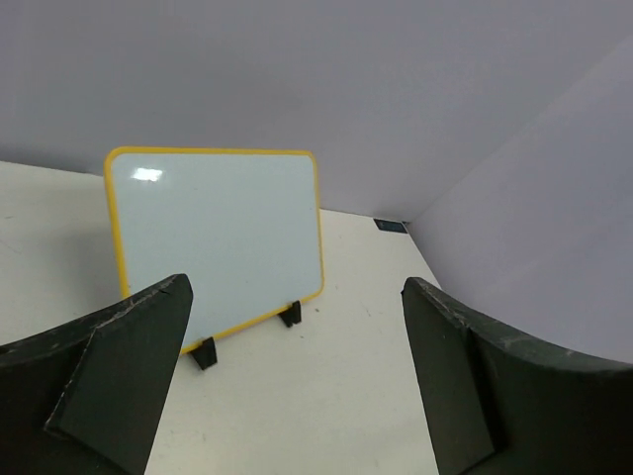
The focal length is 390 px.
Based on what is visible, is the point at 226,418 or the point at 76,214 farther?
the point at 76,214

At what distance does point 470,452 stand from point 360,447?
45.2 centimetres

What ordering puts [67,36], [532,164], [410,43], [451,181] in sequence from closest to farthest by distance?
[67,36]
[410,43]
[532,164]
[451,181]

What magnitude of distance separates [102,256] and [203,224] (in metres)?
0.127

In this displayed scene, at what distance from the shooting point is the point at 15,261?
1.241ft

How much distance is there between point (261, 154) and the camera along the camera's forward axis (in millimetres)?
474

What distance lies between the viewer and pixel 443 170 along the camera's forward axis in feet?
2.719

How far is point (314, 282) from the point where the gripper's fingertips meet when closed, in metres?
0.418

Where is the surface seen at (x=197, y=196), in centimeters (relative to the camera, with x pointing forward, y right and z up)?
(40.7, -11.7, 4.7)

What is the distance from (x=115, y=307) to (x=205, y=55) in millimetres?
395

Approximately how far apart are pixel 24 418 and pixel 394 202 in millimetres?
839

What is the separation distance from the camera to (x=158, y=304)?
0.399 feet

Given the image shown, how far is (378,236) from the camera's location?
2.751 ft

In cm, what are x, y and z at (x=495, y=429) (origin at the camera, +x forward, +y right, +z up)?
(7.5, 3.6, -3.7)

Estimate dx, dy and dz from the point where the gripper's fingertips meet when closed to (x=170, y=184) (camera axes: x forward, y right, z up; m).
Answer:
(0.233, -0.132, 0.073)

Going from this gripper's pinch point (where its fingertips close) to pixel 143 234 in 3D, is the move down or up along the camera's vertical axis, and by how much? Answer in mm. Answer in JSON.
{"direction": "up", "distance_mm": 24}

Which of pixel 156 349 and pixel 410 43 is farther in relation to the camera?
pixel 410 43

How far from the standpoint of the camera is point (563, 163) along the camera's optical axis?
0.743m

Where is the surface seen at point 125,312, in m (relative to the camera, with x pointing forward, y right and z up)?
(0.104, -0.050, -0.019)

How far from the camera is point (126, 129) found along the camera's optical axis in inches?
18.47

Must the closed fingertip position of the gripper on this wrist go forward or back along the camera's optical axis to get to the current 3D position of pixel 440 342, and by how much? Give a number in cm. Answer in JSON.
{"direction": "back", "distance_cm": 4.3}

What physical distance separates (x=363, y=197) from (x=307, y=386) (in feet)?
1.402

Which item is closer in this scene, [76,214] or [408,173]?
[76,214]

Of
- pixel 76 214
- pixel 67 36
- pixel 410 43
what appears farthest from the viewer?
pixel 410 43

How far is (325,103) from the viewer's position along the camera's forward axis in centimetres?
55.2

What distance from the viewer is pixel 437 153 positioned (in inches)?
30.26

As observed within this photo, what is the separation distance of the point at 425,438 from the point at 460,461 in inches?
21.11
